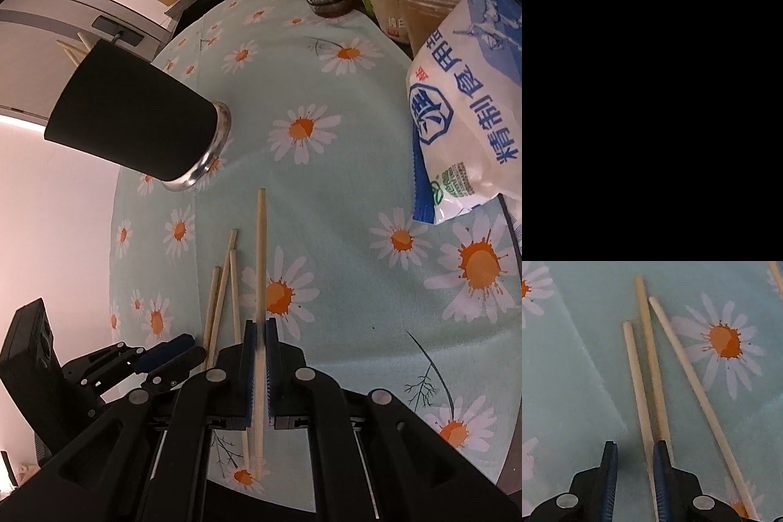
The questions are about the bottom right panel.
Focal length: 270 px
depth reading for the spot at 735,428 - 5.9 in
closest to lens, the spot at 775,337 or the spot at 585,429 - The spot at 585,429
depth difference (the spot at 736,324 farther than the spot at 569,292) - 0.9 in
